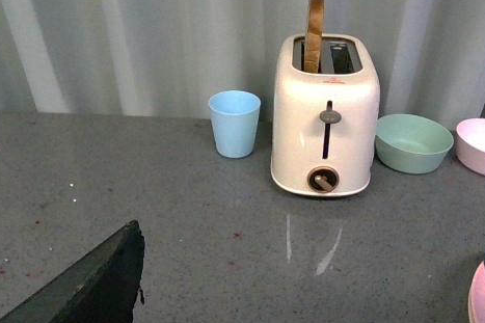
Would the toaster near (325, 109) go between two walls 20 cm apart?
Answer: yes
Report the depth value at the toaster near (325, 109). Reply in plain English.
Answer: From the lens, the toaster near (325, 109) is about 47.9 cm away.
